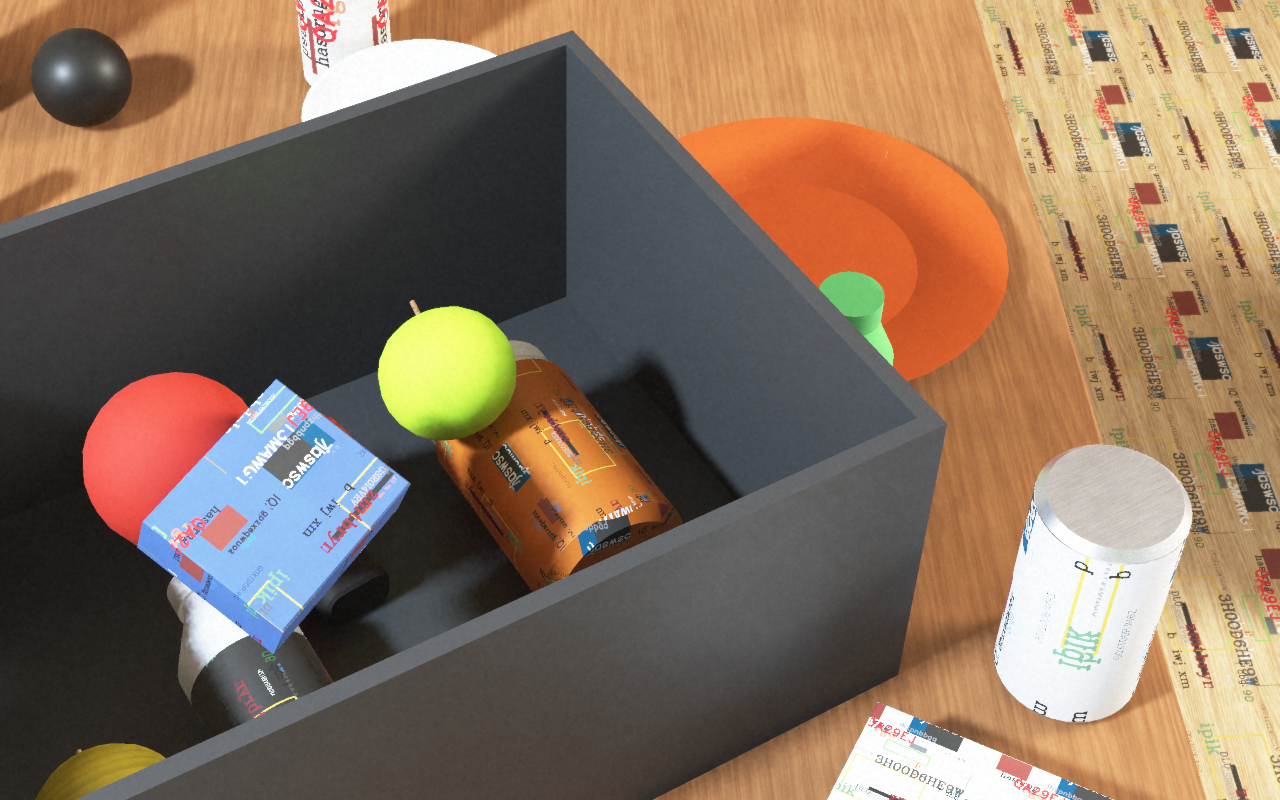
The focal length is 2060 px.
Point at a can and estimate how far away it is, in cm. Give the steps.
Location: (1090, 581)
Edge pixels: (1016, 559), (1162, 608)
Apparent size = √((1162 − 1016)² + (608 − 559)²) = 154 px
True size ≈ 6.4 cm
Depth = focal length × true size / apparent size = 2060 × 6.4 / 154 = 85.6 cm
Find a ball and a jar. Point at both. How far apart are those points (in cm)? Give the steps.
Ball: pixel (81, 77), depth ≈ 116.5 cm
Jar: pixel (554, 478), depth ≈ 92.7 cm
Gap across the image ≈ 35.2 cm
Depth gap = 116.5 − 92.7 = 23.8 cm
Straight-line distance = √(gap across the image² + depth gap²) = √(35.2² + 23.8²) = 42.5 cm
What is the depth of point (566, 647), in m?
0.783
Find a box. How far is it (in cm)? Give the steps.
Location: (272, 515)
Edge pixels: (201, 596), (342, 430)
Apparent size = √((342 − 201)² + (596 − 430)²) = 218 px
True size ≈ 8.6 cm
Depth = focal length × true size / apparent size = 2060 × 8.6 / 218 = 81.3 cm
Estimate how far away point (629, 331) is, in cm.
105.4
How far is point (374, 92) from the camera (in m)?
1.203
